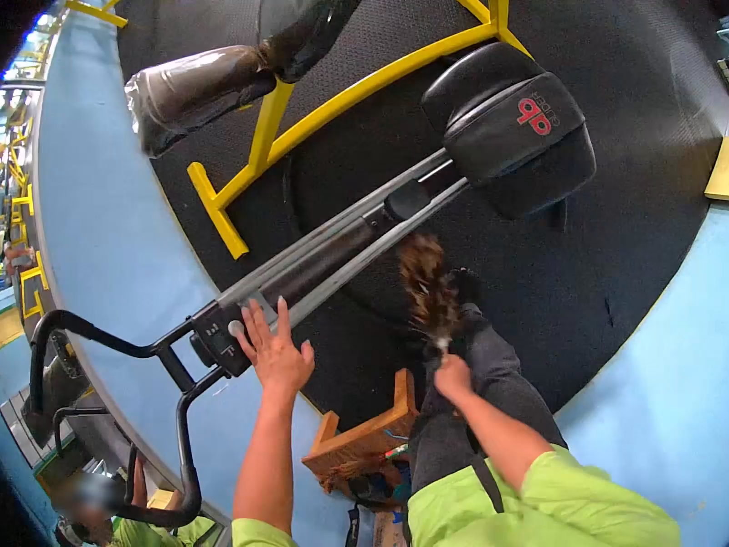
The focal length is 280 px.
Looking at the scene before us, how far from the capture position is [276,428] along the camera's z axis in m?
0.326

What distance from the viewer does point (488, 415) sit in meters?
0.386

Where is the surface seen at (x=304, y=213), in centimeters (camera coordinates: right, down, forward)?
(-46.2, -45.6, 208.6)

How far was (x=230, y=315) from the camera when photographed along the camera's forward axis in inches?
17.82

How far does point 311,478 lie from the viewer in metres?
0.819

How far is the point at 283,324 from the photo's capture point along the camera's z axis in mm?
440

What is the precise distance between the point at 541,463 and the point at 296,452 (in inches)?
35.35

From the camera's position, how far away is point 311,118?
0.794m

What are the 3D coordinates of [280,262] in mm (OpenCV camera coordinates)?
(-178, -24, 578)

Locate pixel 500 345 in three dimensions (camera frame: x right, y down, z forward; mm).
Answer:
(370, 198, 689)

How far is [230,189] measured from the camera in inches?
36.00

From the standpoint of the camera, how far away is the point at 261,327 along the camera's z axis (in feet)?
1.407

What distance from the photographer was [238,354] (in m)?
0.439

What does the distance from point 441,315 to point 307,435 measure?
29.65 inches

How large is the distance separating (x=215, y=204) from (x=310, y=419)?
92.2 cm

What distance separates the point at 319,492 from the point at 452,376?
2.531ft
